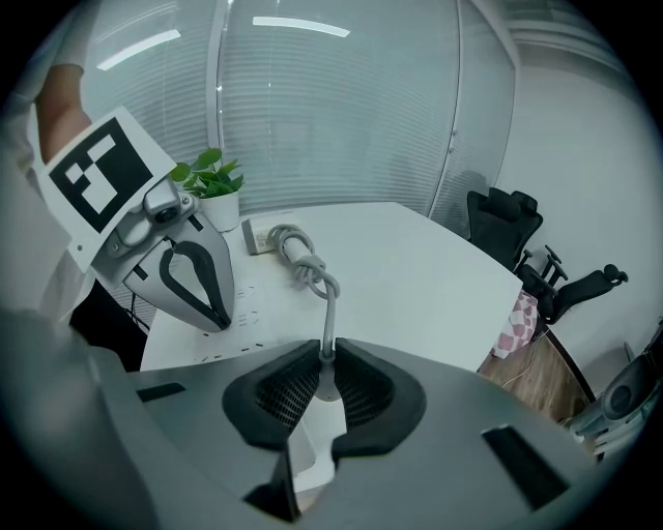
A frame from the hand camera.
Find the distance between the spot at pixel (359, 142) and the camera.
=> 20.6 in.
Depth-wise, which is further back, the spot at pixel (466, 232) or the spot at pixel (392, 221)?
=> The spot at pixel (466, 232).
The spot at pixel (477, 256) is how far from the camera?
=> 14.4 in.
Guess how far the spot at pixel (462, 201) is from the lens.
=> 39.7 in.
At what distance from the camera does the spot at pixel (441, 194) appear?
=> 33.9 in.
